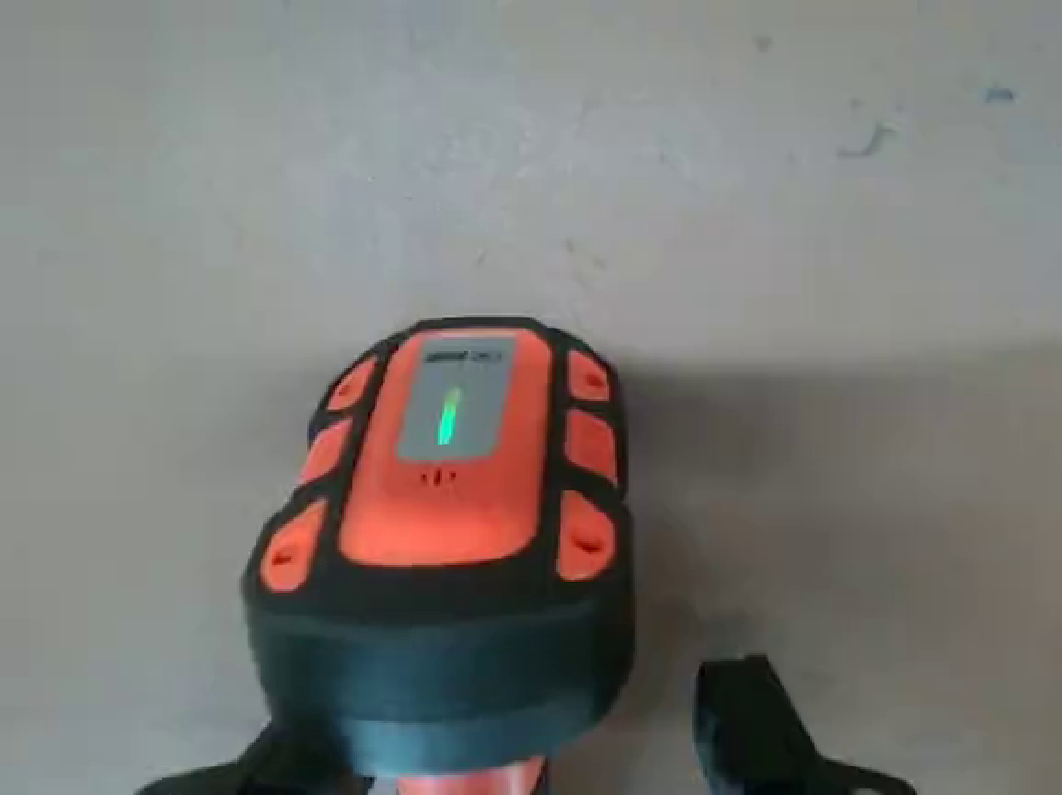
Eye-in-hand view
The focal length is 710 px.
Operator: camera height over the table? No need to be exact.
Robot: 8 inches.
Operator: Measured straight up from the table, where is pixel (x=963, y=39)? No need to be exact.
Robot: 0 inches.
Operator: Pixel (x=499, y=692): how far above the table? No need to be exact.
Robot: 4 inches.
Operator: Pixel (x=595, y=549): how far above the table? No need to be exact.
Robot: 3 inches.
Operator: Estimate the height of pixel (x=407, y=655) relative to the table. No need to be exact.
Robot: 4 inches.
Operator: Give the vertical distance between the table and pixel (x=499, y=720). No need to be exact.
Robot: 4 inches.
